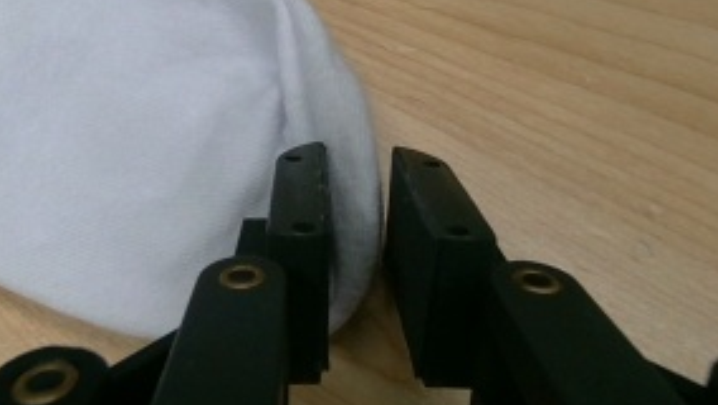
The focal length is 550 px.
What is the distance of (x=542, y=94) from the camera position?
0.134 m

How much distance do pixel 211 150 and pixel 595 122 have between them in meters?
0.088

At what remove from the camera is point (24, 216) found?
0.097 meters

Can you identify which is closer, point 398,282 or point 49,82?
point 398,282

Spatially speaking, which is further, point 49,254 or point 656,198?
point 656,198

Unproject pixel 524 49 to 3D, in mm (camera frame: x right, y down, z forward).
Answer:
(41, -38, 138)

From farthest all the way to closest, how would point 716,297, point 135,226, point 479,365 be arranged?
point 716,297, point 135,226, point 479,365

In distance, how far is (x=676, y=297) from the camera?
4.64 inches

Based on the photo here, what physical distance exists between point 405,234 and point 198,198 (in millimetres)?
39

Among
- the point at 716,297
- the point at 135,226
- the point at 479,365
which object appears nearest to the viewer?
the point at 479,365

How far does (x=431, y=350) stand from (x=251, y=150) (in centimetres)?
5.1

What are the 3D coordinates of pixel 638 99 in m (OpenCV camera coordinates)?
(0.066, -0.024, 0.135)

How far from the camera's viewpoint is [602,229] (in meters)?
0.122

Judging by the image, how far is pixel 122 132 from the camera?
0.106 meters

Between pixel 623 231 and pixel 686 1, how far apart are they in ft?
0.228

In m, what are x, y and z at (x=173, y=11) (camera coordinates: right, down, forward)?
(-0.043, -0.045, 0.123)

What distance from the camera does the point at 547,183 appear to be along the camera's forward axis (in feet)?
0.411

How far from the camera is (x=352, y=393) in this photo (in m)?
0.108

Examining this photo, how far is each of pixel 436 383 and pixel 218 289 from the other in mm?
35

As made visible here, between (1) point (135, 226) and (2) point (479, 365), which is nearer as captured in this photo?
(2) point (479, 365)

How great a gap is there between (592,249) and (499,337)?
0.061m

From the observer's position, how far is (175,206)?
99mm

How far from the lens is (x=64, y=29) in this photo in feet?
0.391
